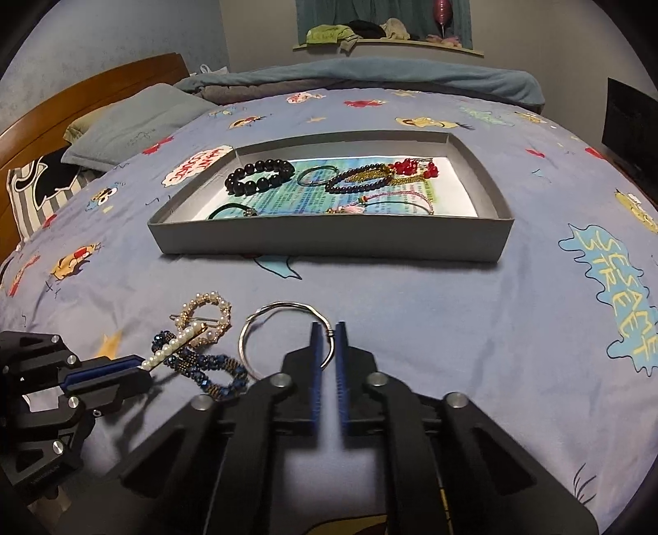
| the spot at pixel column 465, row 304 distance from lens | 5.0 inches. |
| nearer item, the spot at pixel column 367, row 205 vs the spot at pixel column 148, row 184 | The spot at pixel column 367, row 205. |
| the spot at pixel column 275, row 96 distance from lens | 34.2 inches. |
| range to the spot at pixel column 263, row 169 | 12.3 inches. |
